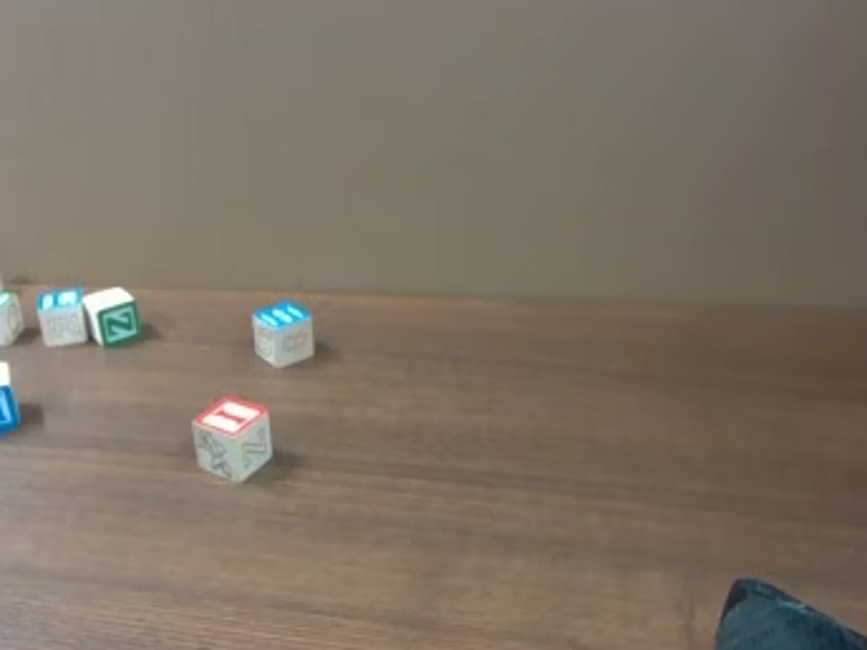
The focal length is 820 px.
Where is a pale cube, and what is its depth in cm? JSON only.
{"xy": [233, 424], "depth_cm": 41.9}
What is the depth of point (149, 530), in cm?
39.2
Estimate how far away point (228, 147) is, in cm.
61.1
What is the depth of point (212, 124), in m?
0.605
